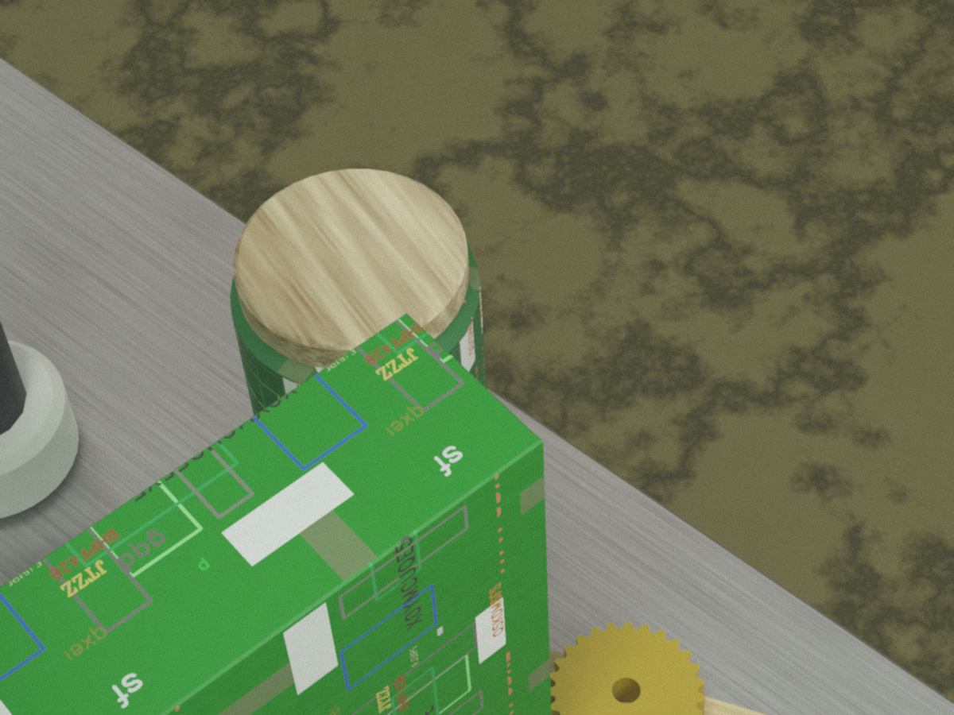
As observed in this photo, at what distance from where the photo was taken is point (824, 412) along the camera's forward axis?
172.7 cm

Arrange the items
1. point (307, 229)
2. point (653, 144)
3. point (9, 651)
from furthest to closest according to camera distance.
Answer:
point (653, 144) → point (307, 229) → point (9, 651)

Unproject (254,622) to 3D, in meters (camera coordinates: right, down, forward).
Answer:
(-0.058, 0.068, 0.545)

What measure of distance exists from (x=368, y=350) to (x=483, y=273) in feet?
4.05

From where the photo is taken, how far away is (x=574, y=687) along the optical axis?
752 mm

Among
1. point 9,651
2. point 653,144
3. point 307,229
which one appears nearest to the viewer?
point 9,651

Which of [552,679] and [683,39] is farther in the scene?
[683,39]

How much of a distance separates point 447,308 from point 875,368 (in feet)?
3.58

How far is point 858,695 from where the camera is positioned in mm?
767

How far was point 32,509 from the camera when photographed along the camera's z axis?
2.723 feet

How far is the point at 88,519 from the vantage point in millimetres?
826

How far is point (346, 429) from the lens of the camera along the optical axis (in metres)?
0.58

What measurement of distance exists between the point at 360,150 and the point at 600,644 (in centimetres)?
120.6

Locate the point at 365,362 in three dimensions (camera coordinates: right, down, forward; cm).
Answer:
(-3.1, 0.1, 59.4)

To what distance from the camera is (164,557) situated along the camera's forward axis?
55.8 centimetres

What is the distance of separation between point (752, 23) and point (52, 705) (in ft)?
5.13

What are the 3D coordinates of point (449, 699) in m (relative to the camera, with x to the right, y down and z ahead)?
(-0.008, 0.104, 0.642)

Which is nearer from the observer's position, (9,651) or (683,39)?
(9,651)

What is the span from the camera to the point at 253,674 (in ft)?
1.80

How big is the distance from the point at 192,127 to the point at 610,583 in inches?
48.33

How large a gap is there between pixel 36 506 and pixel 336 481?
0.967 feet

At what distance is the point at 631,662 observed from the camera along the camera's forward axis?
757mm
